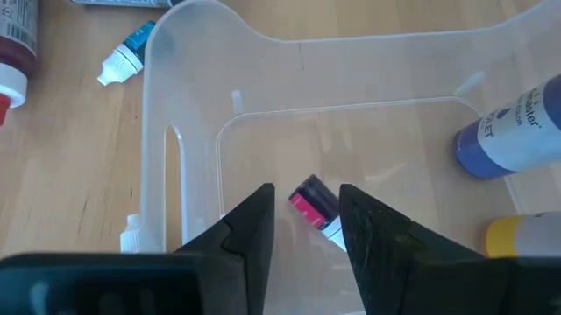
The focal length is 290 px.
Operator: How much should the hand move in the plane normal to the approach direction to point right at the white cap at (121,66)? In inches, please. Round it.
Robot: Left: 4 inches, up: 2 inches.
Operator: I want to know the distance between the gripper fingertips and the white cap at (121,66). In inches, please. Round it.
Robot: 5 inches.
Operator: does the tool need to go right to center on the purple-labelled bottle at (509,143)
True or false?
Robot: True.
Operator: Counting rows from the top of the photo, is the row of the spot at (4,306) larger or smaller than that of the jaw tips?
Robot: Larger.
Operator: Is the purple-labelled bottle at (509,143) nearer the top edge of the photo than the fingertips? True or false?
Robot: True.
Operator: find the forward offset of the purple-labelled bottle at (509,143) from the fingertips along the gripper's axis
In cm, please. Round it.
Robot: 3 centimetres.
